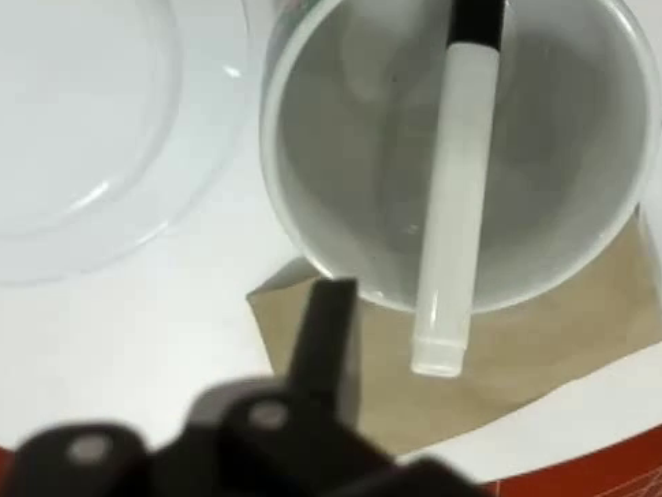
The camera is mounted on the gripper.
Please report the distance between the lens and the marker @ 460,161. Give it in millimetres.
Roughly 314 millimetres.
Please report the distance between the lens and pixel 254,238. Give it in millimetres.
Roughly 405 millimetres.
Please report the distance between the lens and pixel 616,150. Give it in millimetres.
Roughly 314 millimetres.
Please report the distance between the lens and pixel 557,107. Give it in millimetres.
Roughly 349 millimetres.
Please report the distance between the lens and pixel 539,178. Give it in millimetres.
Roughly 350 millimetres.
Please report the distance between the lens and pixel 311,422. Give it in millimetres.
Roughly 116 millimetres.
